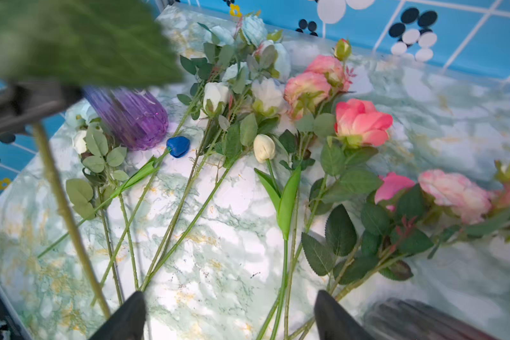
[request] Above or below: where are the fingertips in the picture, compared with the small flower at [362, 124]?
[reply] Below
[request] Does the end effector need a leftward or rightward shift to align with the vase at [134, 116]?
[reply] Left
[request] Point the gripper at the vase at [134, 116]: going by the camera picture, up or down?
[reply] Up
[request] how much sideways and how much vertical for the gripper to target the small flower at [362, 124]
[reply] 7.6 in to the right / 0.7 in up
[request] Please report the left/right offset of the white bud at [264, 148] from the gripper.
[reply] 2.5 in to the right
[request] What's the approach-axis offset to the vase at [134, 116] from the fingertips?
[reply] Approx. 12.4 in
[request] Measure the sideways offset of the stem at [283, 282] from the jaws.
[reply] 3.1 in to the right
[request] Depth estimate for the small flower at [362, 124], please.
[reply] Approx. 12.0 in
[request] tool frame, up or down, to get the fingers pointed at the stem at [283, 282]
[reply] Down
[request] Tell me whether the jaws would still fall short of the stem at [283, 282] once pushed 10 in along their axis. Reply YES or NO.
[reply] NO
